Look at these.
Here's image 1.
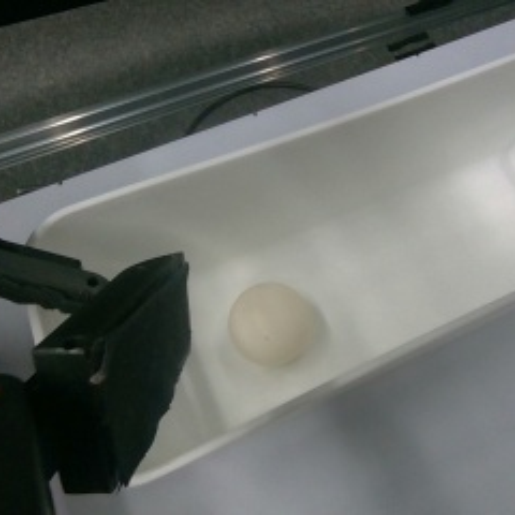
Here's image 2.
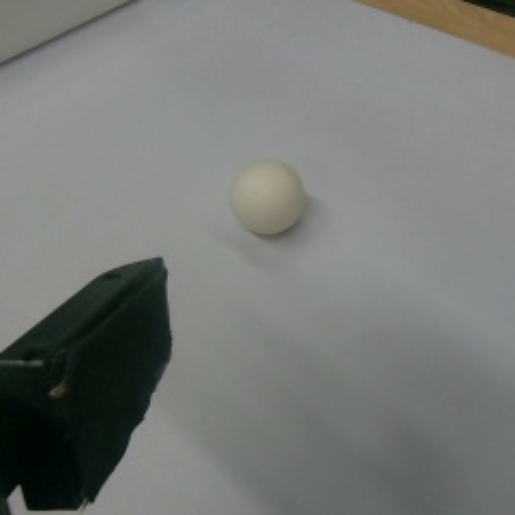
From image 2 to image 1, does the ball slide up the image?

No.

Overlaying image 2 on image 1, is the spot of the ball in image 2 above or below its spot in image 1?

Above.

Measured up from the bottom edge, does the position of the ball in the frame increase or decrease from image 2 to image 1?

Decrease.

